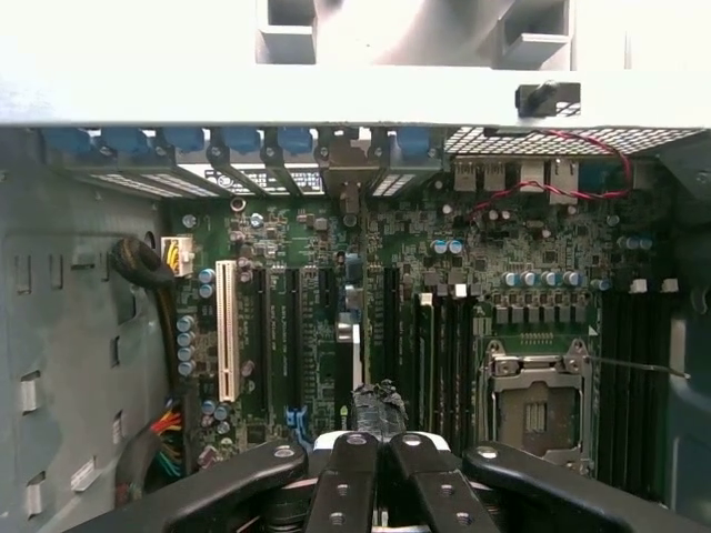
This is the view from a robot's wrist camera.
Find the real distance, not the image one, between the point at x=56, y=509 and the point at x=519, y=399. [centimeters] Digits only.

25.1

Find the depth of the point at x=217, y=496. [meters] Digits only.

0.084

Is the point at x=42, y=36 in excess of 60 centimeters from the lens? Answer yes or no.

No.

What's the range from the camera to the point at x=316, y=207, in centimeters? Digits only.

27.4

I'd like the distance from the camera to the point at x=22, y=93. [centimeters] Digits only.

12.2

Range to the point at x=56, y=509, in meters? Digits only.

0.169

